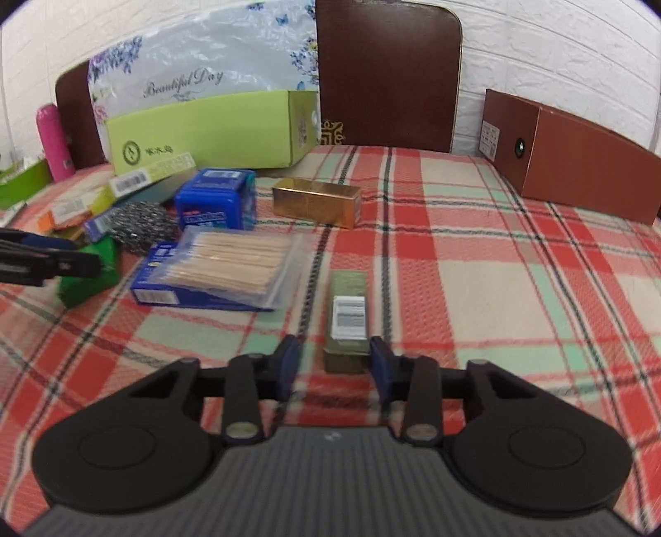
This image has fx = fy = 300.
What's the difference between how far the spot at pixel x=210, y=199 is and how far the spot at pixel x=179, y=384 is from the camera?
Measured from the camera, the spot at pixel x=210, y=199 sits behind the spot at pixel x=179, y=384 by 14.2 cm.
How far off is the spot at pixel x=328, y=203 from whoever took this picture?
From where the picture was taken, the spot at pixel x=328, y=203 is about 26.0 cm away.
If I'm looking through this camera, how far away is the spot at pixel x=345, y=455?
From the lens, the spot at pixel x=345, y=455 is about 5.0 cm away.
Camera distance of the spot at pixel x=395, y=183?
Along the camera's viewing axis, the spot at pixel x=395, y=183 is 33.0 cm out.
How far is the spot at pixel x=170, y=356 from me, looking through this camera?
The distance between the lens and the spot at pixel x=170, y=356 is 16.3 cm.
